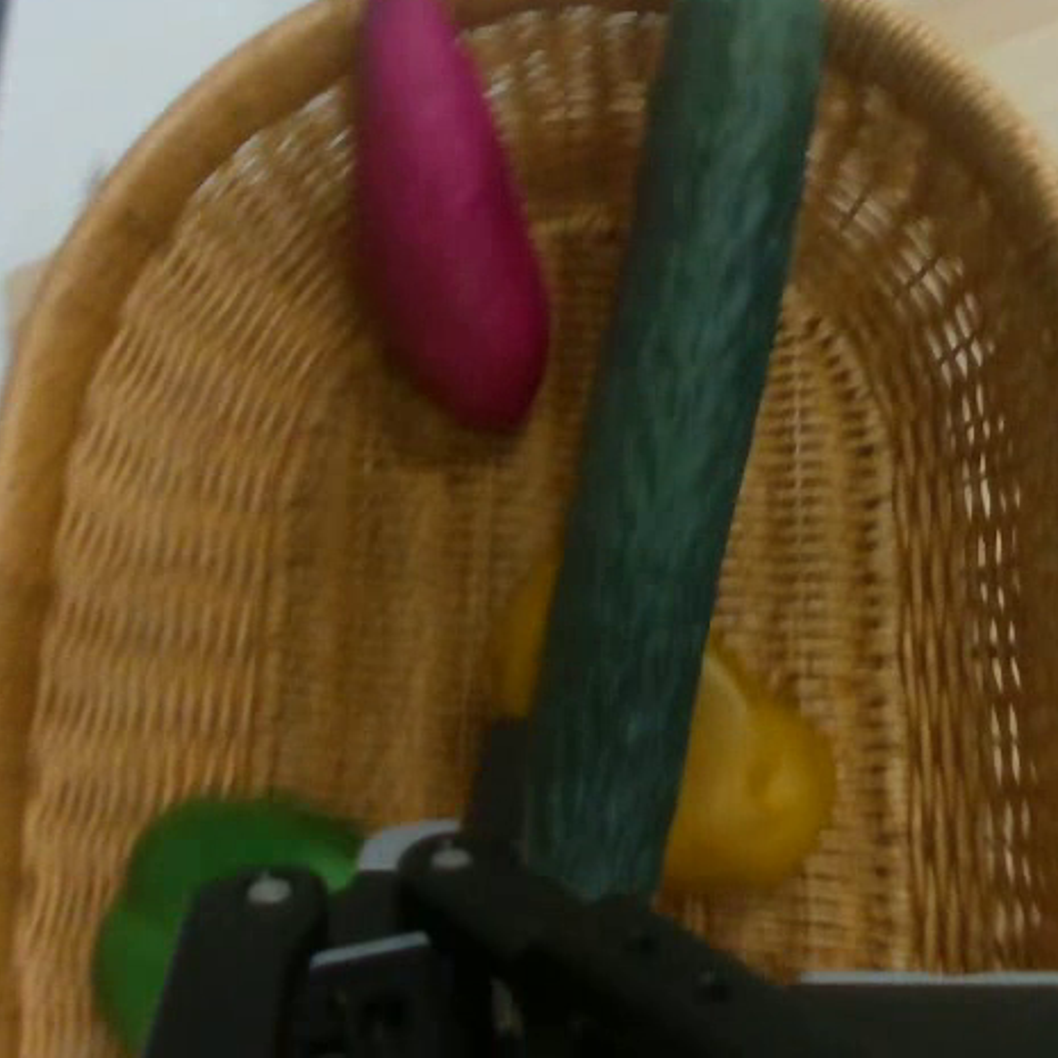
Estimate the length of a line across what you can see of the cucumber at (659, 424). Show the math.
True size ≈ 3.5 cm
Endpoints: (589, 410), (750, 442)
Size in pixels = sqrt((750 - 589)^2 + (442 - 410)^2) = 164 px
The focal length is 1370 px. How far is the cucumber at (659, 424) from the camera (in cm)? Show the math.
Depth = focal length * true size / size in pixels = 1370 * 3.5 / 164 = 29.2 cm
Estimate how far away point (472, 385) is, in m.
0.363
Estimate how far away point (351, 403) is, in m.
0.402
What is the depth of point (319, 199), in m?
0.390
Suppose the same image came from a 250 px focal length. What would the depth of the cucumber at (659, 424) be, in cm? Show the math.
Depth = focal length * true size / size in pixels = 250 * 3.5 / 164 = 5.3 cm
